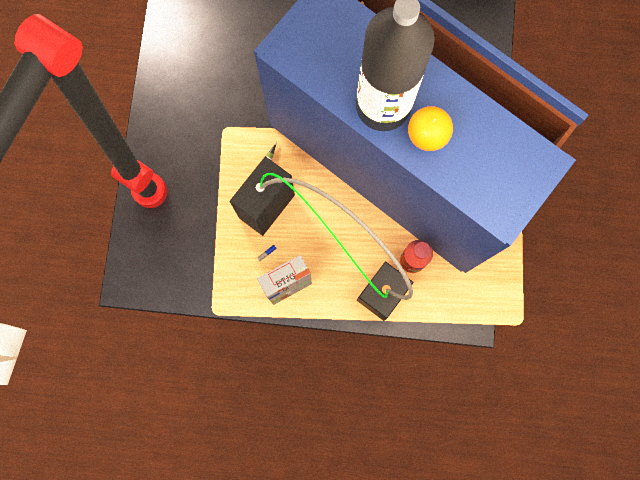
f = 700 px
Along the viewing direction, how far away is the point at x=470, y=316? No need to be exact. 5ft
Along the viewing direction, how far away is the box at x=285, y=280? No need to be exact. 4ft
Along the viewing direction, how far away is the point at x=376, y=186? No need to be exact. 4ft
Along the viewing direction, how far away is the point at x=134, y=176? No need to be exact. 4ft
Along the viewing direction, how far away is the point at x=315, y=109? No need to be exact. 4ft
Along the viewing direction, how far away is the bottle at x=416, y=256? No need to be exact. 4ft
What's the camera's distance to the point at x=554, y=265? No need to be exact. 7ft
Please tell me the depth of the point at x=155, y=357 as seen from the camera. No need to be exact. 7ft
